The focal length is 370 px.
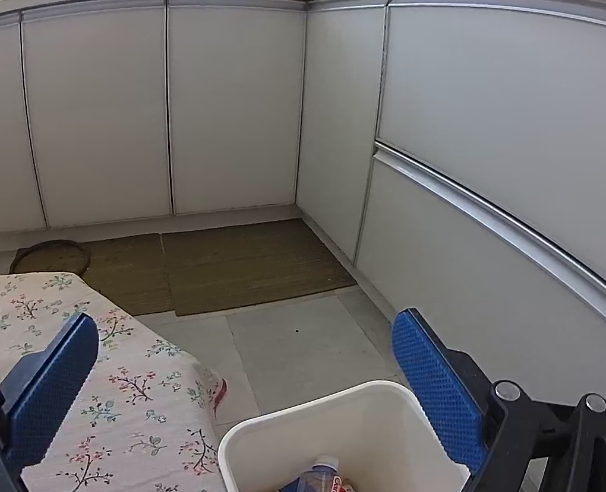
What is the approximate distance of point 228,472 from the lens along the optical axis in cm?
28.3

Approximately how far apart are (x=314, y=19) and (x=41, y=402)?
1.04m

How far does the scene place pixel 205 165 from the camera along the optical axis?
1.01 metres

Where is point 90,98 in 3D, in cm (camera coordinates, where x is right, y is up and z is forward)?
(-54.3, 37.9, 77.6)

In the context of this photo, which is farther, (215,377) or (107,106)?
(107,106)

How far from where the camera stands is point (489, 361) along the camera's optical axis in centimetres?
53.0

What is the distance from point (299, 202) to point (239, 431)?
0.91 metres

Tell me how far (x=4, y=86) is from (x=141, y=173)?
47.4cm

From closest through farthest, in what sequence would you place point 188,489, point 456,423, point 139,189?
point 456,423
point 188,489
point 139,189

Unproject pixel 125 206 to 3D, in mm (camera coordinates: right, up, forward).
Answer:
(-515, 110, 975)

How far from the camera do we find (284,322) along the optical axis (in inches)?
33.17

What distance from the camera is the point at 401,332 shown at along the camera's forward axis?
10.9cm

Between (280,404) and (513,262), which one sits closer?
(513,262)

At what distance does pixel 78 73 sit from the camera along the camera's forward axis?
72.8 cm

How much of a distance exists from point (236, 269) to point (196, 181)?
285mm

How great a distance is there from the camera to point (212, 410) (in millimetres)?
386

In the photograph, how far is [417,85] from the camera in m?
0.60

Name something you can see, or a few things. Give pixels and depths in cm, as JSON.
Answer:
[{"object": "floor mats", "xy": [229, 267], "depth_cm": 99.7}, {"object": "white bin", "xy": [253, 440], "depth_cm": 34.3}]
